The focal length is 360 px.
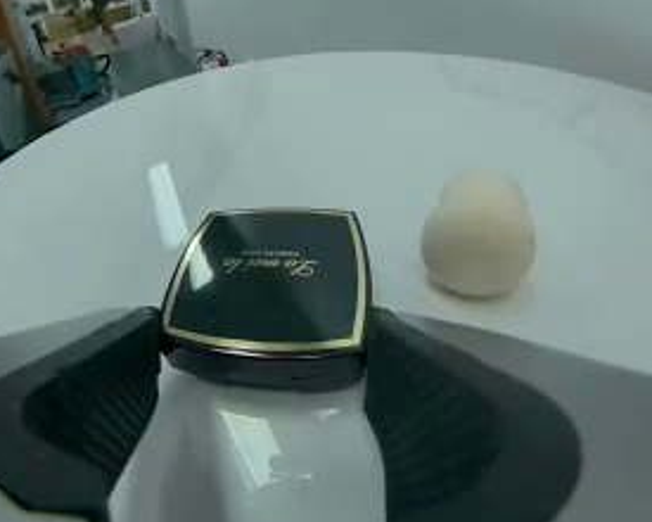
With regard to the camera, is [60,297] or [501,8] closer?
[60,297]

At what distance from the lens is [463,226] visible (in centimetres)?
12.7

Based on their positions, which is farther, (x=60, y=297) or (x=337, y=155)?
(x=337, y=155)

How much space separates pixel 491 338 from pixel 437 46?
0.54 meters

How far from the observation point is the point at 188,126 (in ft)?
0.85

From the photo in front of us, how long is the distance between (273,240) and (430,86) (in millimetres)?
245

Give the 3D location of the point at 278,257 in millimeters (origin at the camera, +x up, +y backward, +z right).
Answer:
(1, -115, -15)

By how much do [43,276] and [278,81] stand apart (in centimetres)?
26.3

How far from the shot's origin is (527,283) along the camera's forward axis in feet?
0.50

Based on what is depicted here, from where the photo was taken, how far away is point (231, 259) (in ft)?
0.37

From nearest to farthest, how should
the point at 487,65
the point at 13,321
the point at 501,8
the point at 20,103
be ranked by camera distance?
1. the point at 13,321
2. the point at 487,65
3. the point at 501,8
4. the point at 20,103

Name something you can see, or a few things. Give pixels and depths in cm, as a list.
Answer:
- pale ball (477,233): 12.5 cm
- case (266,285): 11.1 cm

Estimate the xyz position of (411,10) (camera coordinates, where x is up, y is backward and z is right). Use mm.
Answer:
(388, -482, 155)

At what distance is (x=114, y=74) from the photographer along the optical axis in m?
2.72

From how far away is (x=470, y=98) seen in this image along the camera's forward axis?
0.27 meters

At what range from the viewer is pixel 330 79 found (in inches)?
12.17

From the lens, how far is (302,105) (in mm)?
274

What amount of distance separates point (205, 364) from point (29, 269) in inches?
5.32
